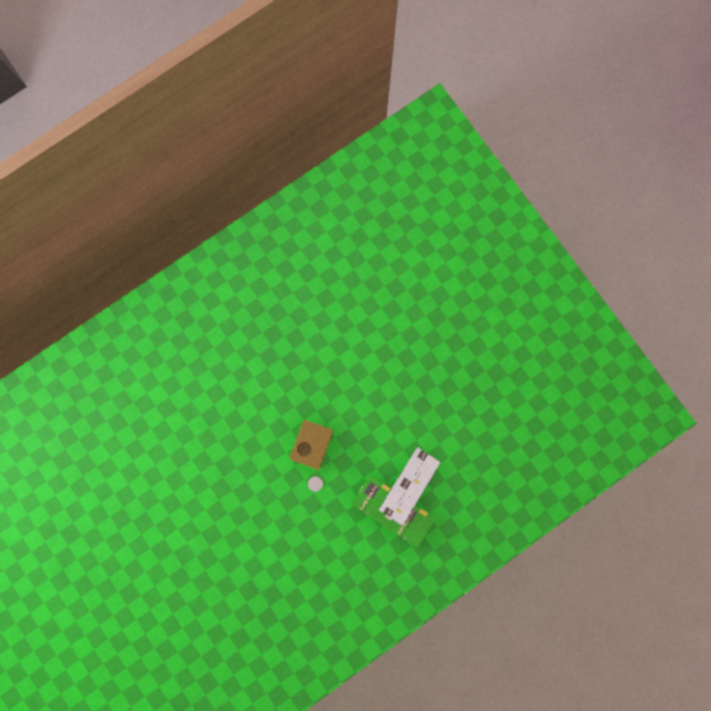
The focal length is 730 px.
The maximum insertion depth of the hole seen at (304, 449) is 1.2 centimeters.
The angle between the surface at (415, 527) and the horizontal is 0 deg.
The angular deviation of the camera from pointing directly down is 6 deg.
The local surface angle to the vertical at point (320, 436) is 89 deg.
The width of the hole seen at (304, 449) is 2.3 centimeters.
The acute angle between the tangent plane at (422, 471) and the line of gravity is 76 deg.
